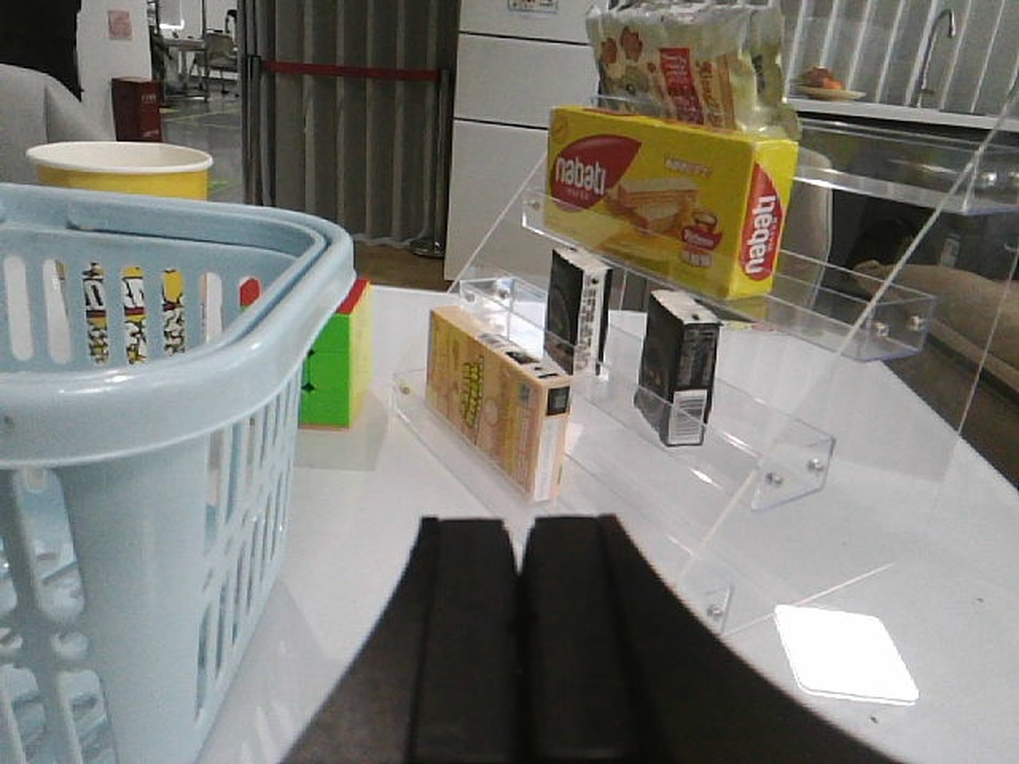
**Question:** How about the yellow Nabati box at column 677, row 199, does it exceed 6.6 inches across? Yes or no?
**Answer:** No

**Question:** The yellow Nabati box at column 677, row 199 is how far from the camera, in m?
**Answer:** Measured from the camera, the yellow Nabati box at column 677, row 199 is 0.480 metres away.

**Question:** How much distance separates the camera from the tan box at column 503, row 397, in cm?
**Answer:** The tan box at column 503, row 397 sits 50.8 centimetres from the camera.

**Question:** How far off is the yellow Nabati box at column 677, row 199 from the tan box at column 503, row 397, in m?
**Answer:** Measured point to point, the tan box at column 503, row 397 and the yellow Nabati box at column 677, row 199 are 0.164 metres apart.

